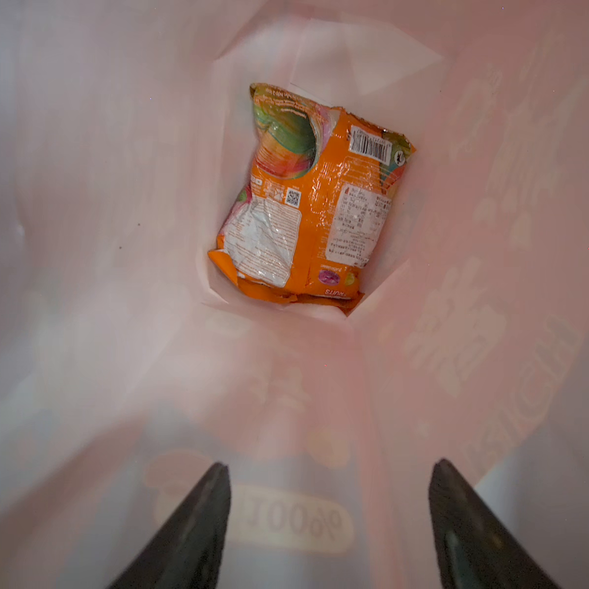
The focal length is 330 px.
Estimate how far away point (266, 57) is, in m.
0.24
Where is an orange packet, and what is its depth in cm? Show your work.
Location: (307, 198)
Edges: (246, 185), (381, 231)
Size in the image = √((381 − 246)² + (231 − 185)²) = 143 px
Physical size ≈ 11.7 cm
Distance from the camera = focal length × physical size ÷ size in the image = 330 × 11.7 ÷ 143 = 27.0 cm
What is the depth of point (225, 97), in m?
0.23
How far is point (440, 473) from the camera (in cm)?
8.8
